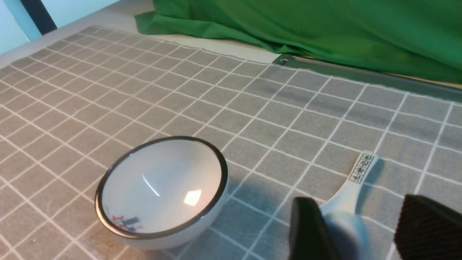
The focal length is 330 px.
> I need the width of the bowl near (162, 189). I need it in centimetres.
Best guess: 10.9 cm.
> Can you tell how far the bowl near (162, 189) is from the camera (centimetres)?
Its depth is about 31.0 cm.
